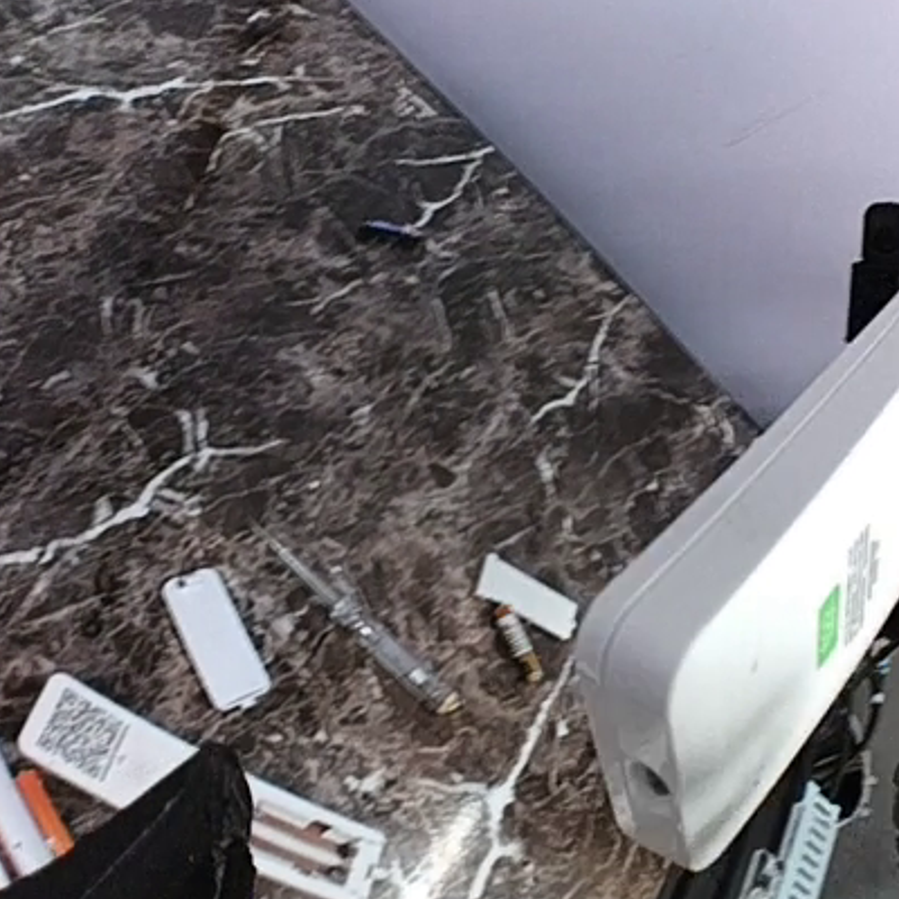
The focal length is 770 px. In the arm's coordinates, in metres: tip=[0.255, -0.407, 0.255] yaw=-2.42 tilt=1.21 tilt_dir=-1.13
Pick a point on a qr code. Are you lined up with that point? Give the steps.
Qr code: pixel (79, 733)
Going straight down, the gripper lands at: (577, 791)
Offset right in the picture ≈ -0.059 m
Offset up in the picture ≈ 0.029 m
Picture right, in the arm's axes = (cos(yaw), sin(yaw)) = (cos(-2.42), sin(-2.42)) = (-0.751, -0.661)
Picture up, in the arm's axes = (-sin(yaw), cos(yaw)) = (0.661, -0.751)
Move = offset right × picture right + offset up × picture up = -0.059 × (-0.751, -0.661) + 0.029 × (0.661, -0.751) = (0.063, 0.017) m
New position = tip + move = (0.255, -0.407) + (0.063, 0.017) = (0.318, -0.390) m
Length of the move = √(0.063² + 0.017²) = 0.065 m
Lined up (within 0.02 m)? 0.065 ≥ 0.02, so no
